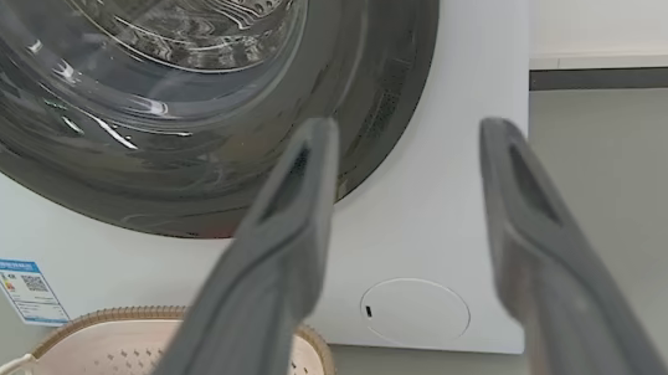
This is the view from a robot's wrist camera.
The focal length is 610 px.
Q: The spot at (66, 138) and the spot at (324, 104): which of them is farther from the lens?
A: spot at (66, 138)
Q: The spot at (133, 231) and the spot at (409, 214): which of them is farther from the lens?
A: spot at (133, 231)
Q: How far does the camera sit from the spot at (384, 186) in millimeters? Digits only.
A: 553
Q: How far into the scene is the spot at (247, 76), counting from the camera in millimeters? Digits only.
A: 537
